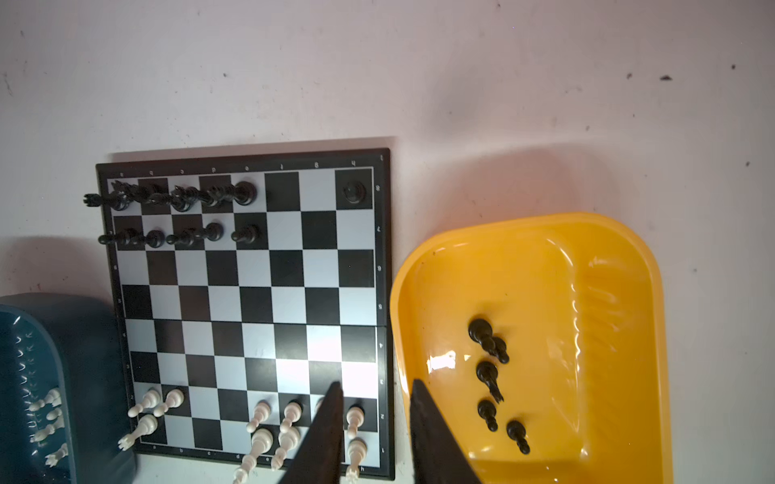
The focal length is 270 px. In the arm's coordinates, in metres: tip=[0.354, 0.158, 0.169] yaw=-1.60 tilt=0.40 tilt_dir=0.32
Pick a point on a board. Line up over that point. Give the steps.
Board: at (247, 310)
Where the gripper would land: (389, 307)
Gap right in the image ≈ -0.135 m
Gap up in the image ≈ -0.024 m
Image right, in the arm's axes = (cos(yaw), sin(yaw)) = (cos(-1.60), sin(-1.60)) = (-0.029, -1.000)
Image up, in the arm's axes = (-sin(yaw), cos(yaw)) = (1.000, -0.029)
Move = gap right * image right + gap up * image up = -0.135 * (-0.029, -1.000) + (-0.024) * (1.000, -0.029) = (-0.020, 0.136) m
Goal = tip + move = (0.354, 0.158) + (-0.020, 0.136) = (0.334, 0.294) m
Length of the move = sqrt((-0.020)^2 + 0.136^2) = 0.137 m
Lined up before moving (within 0.02 m)? 0.137 >= 0.02, so no
